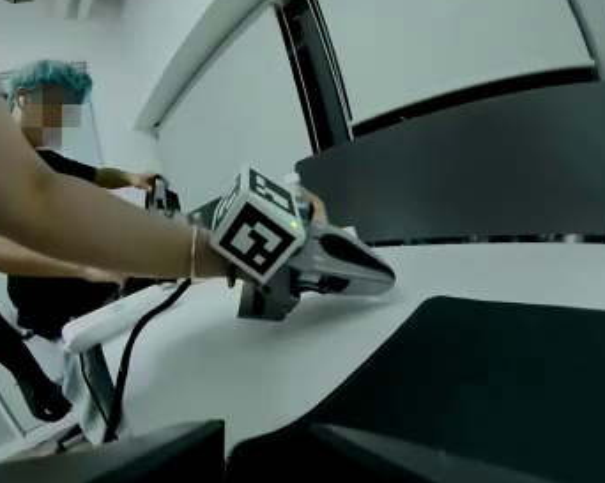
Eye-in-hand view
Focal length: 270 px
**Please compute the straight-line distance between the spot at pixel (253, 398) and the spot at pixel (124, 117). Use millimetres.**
The 3D distance between the spot at pixel (253, 398) and the spot at pixel (124, 117) comes to 2072 millimetres.

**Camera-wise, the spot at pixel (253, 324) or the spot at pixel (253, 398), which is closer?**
The nearer to the camera, of the spot at pixel (253, 324) and the spot at pixel (253, 398), is the spot at pixel (253, 398).

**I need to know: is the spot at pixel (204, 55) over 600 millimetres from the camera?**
Yes.

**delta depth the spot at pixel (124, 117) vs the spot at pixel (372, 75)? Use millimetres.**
Depth-wise, the spot at pixel (124, 117) exceeds the spot at pixel (372, 75) by 789 millimetres.

